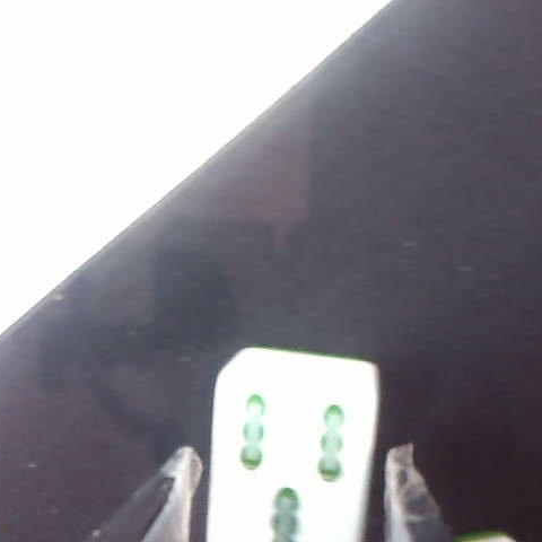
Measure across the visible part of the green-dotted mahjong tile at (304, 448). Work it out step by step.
Physical size ≈ 3.4 cm
Edges: (213, 443), (372, 452)
Apparent size = √((372 − 213)² + (452 − 443)²) = 159 px
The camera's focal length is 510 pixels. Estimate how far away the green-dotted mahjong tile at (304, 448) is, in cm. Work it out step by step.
Distance from the camera = focal length × physical size ÷ apparent size = 510 × 3.4 ÷ 159 = 10.9 cm
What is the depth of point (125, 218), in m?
0.13
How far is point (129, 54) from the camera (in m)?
0.13
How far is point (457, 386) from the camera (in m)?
0.12
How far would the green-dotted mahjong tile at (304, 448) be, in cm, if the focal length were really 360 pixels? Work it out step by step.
Distance from the camera = focal length × physical size ÷ apparent size = 360 × 3.4 ÷ 159 = 7.7 cm
